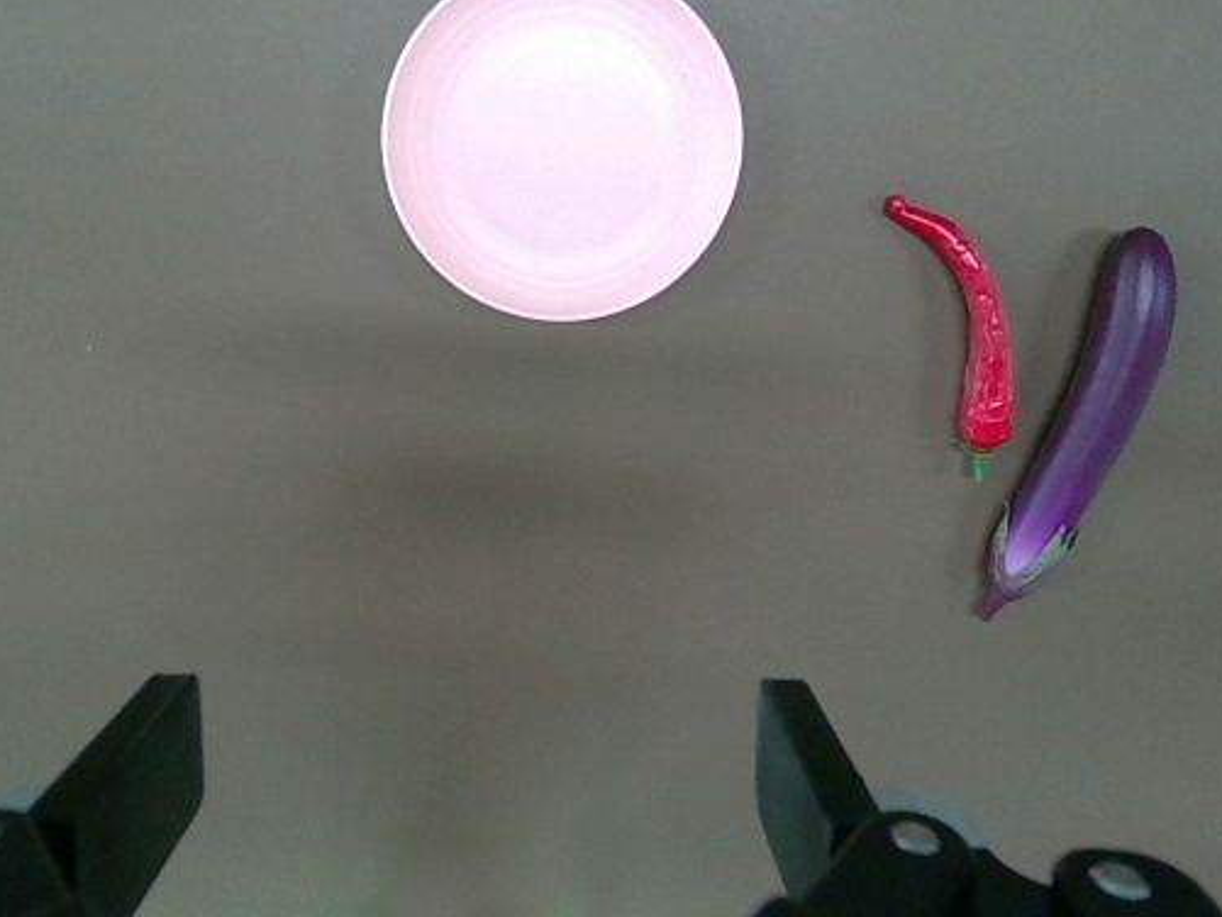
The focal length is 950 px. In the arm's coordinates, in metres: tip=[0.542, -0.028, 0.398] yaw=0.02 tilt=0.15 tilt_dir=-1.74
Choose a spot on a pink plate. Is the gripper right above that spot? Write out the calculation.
Pink plate: pixel (564, 106)
Where the gripper would land: (542, 293)
Offset right in the image ~ 0.014 m
Offset up in the image ~ 0.104 m
Image right, in the arm's axes = (cos(yaw), sin(yaw)) = (cos(0.02), sin(0.02)) = (1.000, 0.020)
Image up, in the arm's axes = (-sin(yaw), cos(yaw)) = (-0.020, 1.000)
Move = offset right * image right + offset up * image up = 0.014 * (1.000, 0.020) + 0.104 * (-0.020, 1.000) = (0.012, 0.104) m
New position = tip + move = (0.542, -0.028) + (0.012, 0.104) = (0.554, 0.076) m
Distance to move = sqrt(0.012**2 + 0.104**2) = 0.105 m
Lined up (within 0.02 m)? 0.105 >= 0.02, so no
